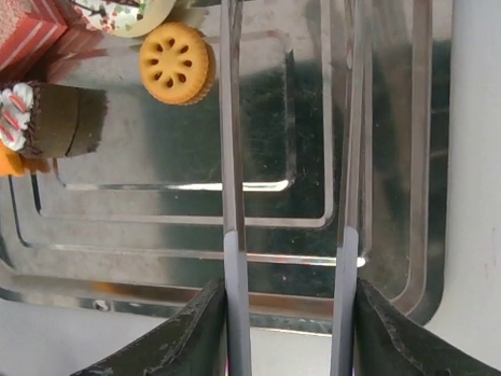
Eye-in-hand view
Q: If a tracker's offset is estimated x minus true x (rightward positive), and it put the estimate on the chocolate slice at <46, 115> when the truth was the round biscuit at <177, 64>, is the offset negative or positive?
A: negative
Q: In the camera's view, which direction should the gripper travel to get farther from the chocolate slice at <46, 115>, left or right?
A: right
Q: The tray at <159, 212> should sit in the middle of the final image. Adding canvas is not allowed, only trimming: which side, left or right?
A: right
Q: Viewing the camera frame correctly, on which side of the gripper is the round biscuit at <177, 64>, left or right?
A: left
